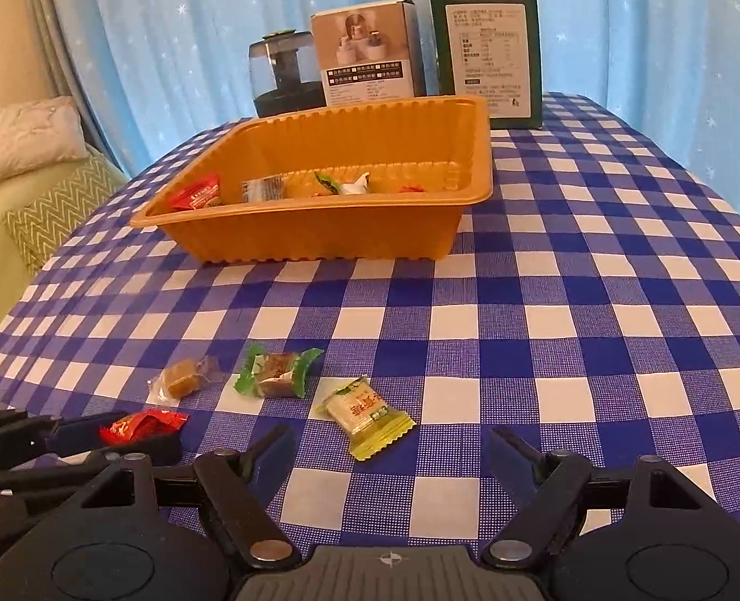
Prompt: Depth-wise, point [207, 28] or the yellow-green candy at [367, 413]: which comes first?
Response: the yellow-green candy at [367, 413]

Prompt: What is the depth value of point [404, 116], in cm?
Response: around 37.8 cm

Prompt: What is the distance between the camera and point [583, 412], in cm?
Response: around 16.9 cm

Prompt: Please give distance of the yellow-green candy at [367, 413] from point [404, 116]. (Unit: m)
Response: around 0.309 m

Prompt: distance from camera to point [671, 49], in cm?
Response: around 49.8 cm

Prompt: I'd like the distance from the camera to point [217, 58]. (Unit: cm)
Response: around 91.2 cm

